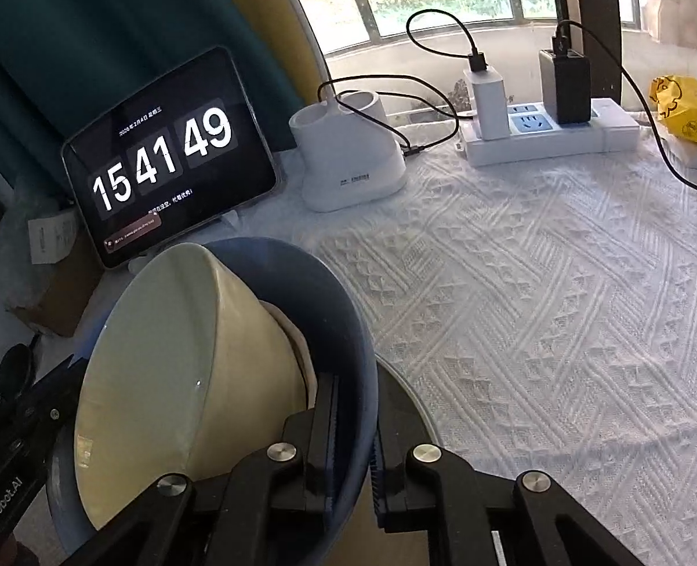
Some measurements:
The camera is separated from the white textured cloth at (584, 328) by 0.178m.
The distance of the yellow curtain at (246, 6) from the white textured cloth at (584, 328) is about 0.384m.
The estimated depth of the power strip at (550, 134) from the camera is 0.264m.
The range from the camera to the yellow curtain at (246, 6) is 0.255m.
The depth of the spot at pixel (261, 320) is 0.112m.
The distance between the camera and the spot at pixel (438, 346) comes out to 0.207m.
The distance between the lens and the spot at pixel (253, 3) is 0.253m.
